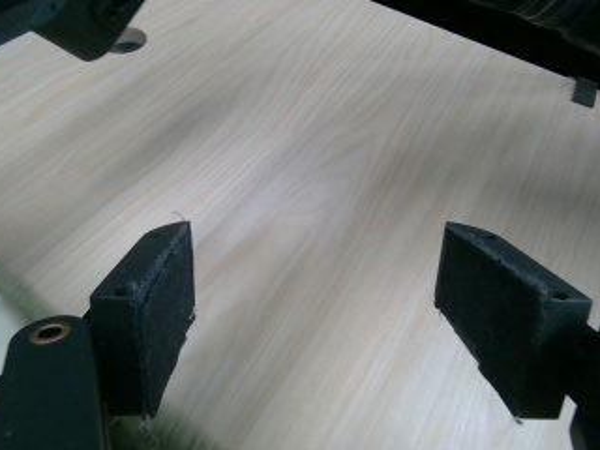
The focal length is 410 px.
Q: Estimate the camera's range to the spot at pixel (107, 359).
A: 67 mm.
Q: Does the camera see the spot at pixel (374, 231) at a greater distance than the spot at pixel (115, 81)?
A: No.
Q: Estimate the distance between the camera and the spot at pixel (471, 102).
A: 417 mm.
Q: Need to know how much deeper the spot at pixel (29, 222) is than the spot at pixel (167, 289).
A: 207 mm.
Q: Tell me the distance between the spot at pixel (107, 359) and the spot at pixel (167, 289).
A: 17 mm.
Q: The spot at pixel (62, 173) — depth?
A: 312 mm.
